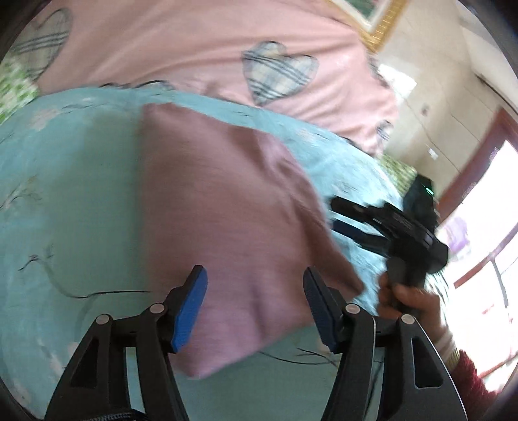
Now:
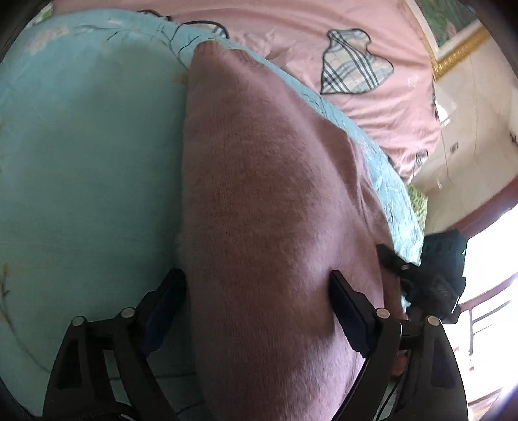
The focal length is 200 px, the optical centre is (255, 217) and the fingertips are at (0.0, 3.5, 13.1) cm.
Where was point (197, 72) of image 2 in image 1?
[146, 127]
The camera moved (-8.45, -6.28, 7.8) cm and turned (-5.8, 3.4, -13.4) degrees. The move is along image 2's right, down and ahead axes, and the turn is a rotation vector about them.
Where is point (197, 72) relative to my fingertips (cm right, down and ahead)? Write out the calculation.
Same point in image 1: (146, 127)
Lens distortion: too large to triangulate
Estimated depth: about 12.7 cm
Right of the camera: about -4.7 cm
Down from the camera: about -11.8 cm
Offset = (right, down, depth) - fingertips = (-4.7, -11.8, 12.7) - (0.0, 3.5, 13.1) = (-4.7, -15.3, -0.4) cm
Between the fingers? no
